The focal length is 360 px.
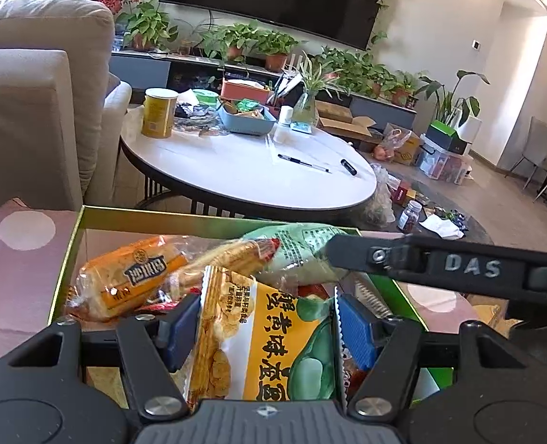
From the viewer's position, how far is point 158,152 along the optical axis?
81.1 cm

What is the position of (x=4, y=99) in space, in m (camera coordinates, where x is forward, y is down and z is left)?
(0.313, -0.142, 0.313)

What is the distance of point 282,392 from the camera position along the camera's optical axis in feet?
0.383

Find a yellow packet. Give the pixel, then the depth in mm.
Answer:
(267, 347), 125 mm

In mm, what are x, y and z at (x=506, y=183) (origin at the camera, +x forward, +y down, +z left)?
(3647, -452, -2802)

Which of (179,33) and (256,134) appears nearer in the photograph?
(256,134)

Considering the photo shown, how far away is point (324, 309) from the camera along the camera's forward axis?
136 mm

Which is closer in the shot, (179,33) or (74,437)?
(74,437)

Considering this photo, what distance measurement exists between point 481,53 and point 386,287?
12.173 feet

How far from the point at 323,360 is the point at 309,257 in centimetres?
16.1

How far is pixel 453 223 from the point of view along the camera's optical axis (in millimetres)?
1090

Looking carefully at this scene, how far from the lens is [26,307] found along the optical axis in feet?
0.818

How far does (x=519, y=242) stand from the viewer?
228.1 centimetres

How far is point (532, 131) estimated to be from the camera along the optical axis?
3.465 meters

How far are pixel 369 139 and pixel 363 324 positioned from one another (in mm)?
2463

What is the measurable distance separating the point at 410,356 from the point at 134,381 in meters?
0.064

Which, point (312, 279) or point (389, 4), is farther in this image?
point (389, 4)

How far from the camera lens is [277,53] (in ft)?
7.627
